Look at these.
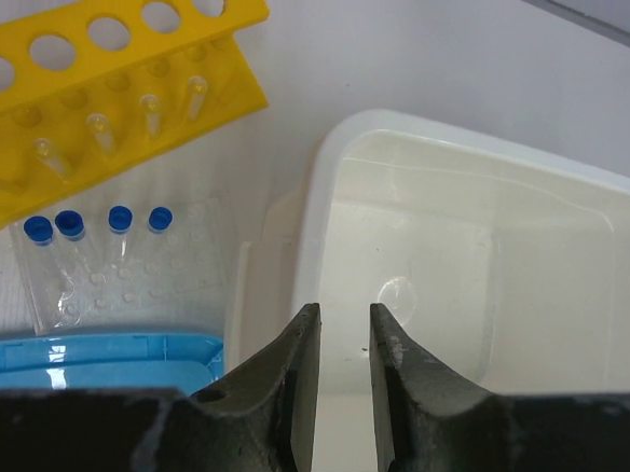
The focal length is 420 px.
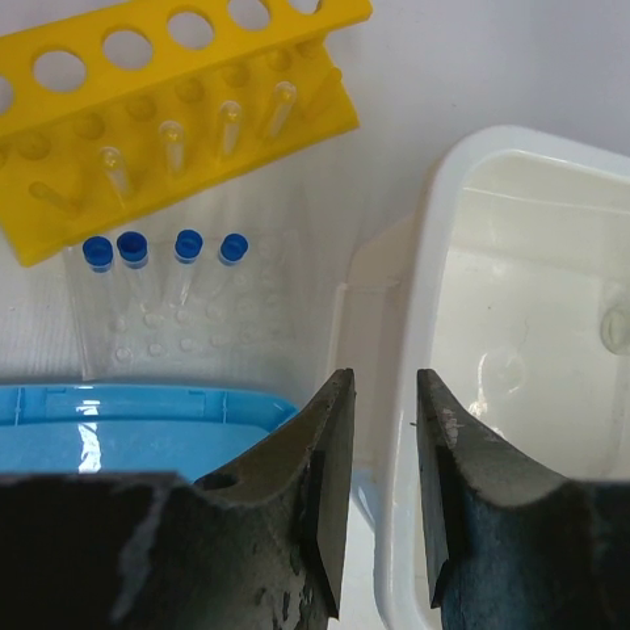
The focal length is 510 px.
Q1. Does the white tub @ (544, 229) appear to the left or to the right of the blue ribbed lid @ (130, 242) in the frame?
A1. right

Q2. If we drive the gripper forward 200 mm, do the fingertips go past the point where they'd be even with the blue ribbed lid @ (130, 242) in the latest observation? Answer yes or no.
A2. yes

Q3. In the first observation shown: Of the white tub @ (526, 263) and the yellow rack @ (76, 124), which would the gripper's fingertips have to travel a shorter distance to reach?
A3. the yellow rack

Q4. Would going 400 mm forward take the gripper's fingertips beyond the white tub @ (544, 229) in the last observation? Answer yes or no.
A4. yes

